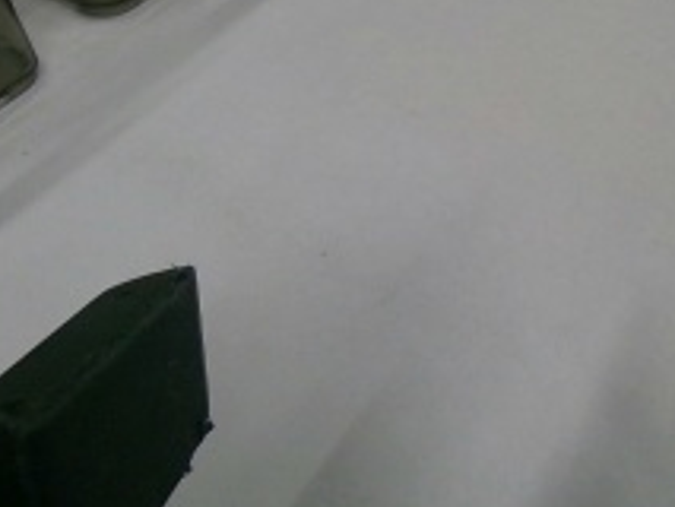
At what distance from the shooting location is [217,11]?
0.216m

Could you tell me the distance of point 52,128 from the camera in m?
0.187

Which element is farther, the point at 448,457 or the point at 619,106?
the point at 619,106

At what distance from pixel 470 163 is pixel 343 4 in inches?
3.00

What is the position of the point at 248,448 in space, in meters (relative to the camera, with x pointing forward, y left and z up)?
(0.132, 0.016, -0.037)

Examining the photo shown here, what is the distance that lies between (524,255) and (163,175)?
0.294 ft

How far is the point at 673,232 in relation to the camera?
0.158 meters

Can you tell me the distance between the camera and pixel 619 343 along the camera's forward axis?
141mm

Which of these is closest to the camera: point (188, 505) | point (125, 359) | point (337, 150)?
point (125, 359)

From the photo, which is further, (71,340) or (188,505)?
(188,505)

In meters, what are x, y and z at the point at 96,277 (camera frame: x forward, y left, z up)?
(0.158, 0.051, -0.005)

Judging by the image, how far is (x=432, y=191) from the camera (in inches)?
6.66

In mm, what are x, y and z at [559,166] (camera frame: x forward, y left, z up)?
(172, -57, 23)

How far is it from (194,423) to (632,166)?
0.131 meters

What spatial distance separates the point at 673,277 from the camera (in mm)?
150

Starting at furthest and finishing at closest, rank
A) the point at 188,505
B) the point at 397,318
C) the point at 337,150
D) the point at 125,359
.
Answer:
the point at 337,150 → the point at 397,318 → the point at 188,505 → the point at 125,359

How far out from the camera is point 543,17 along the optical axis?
0.691 feet

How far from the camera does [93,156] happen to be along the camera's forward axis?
7.10 inches

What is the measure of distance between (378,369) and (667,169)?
0.094m

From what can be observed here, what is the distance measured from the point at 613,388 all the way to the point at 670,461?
0.058 ft

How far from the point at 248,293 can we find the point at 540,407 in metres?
0.066

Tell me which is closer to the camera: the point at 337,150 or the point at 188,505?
the point at 188,505

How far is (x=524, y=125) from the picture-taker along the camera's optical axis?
0.596ft
